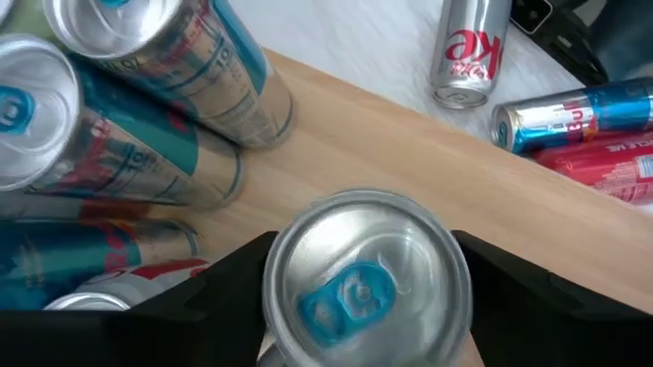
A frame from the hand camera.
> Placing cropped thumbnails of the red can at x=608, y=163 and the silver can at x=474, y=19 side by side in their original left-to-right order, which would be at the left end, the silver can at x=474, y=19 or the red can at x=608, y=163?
the silver can
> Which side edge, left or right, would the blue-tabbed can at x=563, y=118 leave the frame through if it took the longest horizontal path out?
left
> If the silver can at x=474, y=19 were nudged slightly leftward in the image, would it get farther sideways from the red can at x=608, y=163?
yes
